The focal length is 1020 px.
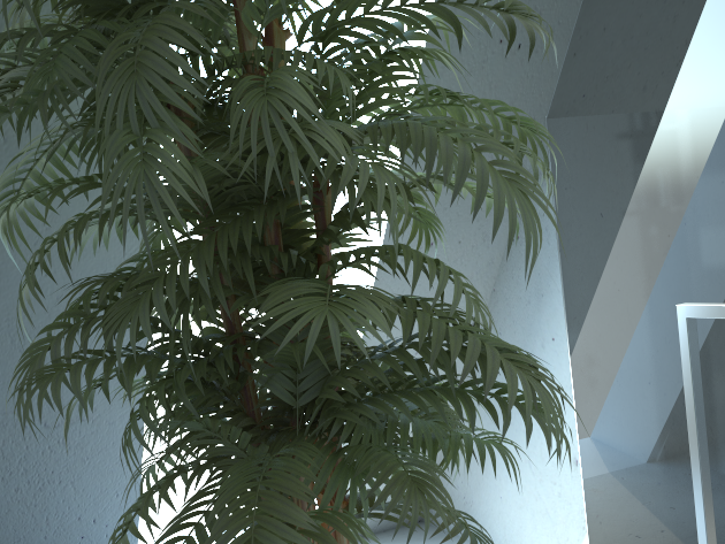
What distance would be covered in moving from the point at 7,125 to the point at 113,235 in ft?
1.28

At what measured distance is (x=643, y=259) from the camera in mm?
2574

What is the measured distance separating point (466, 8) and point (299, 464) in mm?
720

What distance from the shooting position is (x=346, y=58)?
5.36 ft

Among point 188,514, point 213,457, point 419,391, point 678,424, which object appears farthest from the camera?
point 678,424

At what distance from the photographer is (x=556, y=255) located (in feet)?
9.50

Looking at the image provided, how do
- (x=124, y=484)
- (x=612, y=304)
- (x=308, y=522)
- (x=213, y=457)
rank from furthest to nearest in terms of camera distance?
(x=124, y=484) > (x=612, y=304) > (x=213, y=457) > (x=308, y=522)

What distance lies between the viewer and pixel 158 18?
4.27ft

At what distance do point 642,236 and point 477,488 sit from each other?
4.08ft

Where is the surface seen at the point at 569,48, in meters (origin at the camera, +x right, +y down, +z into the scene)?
(0.55, -0.59, 2.75)

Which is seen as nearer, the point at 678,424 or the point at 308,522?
the point at 308,522

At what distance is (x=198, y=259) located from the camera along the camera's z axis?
1.40m

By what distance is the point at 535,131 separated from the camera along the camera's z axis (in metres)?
1.71

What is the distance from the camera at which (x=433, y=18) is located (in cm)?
183

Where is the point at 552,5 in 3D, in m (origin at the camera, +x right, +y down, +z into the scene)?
(0.49, -0.68, 2.65)

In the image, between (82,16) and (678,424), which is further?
(678,424)

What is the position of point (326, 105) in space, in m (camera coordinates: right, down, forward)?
(-0.06, -0.26, 1.60)

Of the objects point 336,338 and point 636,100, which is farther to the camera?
point 636,100

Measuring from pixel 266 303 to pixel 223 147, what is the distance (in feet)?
2.01

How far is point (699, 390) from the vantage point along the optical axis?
90.4 inches

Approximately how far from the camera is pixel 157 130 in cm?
124

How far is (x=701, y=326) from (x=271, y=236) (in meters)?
1.28

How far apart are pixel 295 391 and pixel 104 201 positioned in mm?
448
